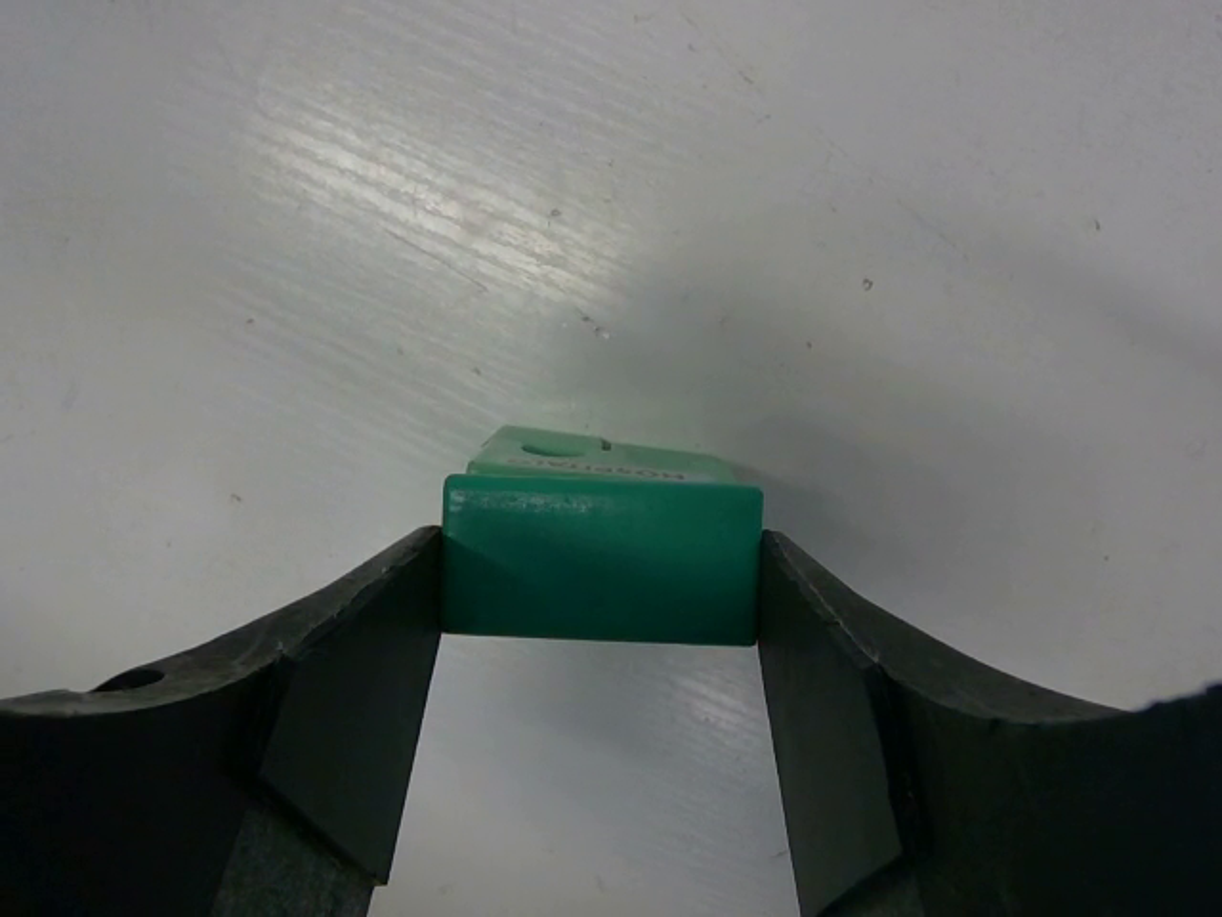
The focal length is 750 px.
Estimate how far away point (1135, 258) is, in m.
0.206
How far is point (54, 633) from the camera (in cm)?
22.3
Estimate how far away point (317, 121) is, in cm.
19.8
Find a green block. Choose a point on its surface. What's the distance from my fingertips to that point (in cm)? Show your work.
Where the fingertips would meet: at (598, 549), depth ≈ 14.9 cm
Green block: at (602, 558), depth ≈ 14.1 cm
Ahead = object depth - fingertip depth = 14.1 - 14.9 = -0.8 cm
Right of the fingertips ≈ 0.1 cm
Down from the fingertips ≈ 0.1 cm
Straight-line distance = sqrt(ahead^2 + right^2 + down^2) = sqrt((-0.8)^2 + 0.1^2 + 0.1^2) = 0.8 cm
